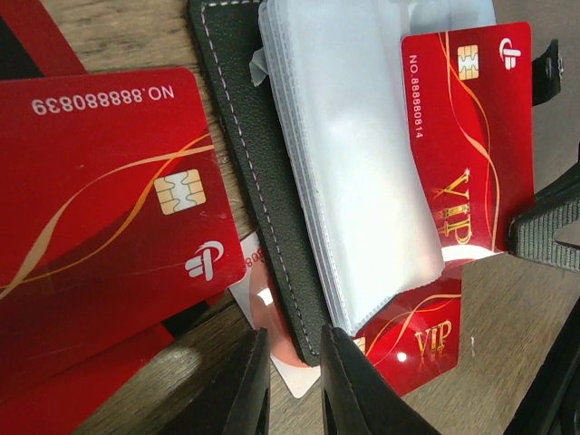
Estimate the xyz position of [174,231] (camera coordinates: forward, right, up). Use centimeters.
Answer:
(8.2, -2.8, -0.3)

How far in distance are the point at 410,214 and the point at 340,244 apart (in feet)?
0.110

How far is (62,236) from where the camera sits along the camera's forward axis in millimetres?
68

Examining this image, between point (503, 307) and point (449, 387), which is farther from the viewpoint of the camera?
point (503, 307)

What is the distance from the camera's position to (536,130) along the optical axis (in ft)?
0.735

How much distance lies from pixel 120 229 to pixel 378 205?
2.86 inches

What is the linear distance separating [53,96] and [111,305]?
43 mm

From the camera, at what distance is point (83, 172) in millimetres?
70

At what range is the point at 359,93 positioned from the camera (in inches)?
4.00

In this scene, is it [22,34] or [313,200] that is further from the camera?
[313,200]

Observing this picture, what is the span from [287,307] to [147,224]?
0.046 metres

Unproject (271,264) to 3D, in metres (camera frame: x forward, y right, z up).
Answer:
(0.099, -0.006, -0.012)

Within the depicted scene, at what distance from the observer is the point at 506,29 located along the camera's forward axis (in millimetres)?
124

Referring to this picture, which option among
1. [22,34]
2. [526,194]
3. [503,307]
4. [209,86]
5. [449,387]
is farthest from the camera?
[503,307]

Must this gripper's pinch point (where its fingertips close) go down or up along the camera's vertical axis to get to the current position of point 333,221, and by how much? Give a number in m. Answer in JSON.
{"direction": "up", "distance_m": 0.034}

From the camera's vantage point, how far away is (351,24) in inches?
3.84

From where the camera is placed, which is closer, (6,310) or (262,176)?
(6,310)

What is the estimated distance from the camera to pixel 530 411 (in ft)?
0.829

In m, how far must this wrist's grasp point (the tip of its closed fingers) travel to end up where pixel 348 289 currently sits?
0.024

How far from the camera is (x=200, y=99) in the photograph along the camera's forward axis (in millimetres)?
85

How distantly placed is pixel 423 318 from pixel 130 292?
12.1 centimetres

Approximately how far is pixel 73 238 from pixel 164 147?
0.087ft

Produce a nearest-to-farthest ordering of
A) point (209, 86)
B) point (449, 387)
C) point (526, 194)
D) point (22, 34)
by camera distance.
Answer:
point (22, 34), point (209, 86), point (526, 194), point (449, 387)

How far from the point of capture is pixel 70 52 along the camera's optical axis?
0.068m

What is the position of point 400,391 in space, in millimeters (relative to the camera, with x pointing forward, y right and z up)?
(144, 43, -70)

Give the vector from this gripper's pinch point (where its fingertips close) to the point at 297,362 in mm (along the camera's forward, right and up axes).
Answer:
(14, 1, -9)

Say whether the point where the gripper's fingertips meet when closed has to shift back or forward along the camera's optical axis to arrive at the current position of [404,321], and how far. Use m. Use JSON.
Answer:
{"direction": "forward", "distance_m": 0.047}
